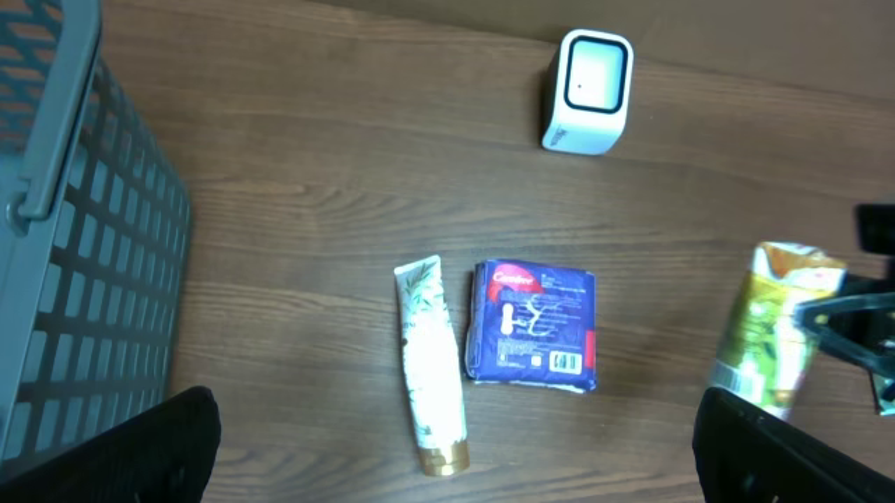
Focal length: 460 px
Report the depth value at the tissue pack at (533, 326). Round it. Don't use digits. -> Forty-six centimetres.
Find the true width of the tissue pack at (533, 326). Round it. Don't use digits. -> Thirteen centimetres.
How long is the tube at (430, 351), measured along its longest visible side? Round it. Don't use digits. -> Twenty-one centimetres.
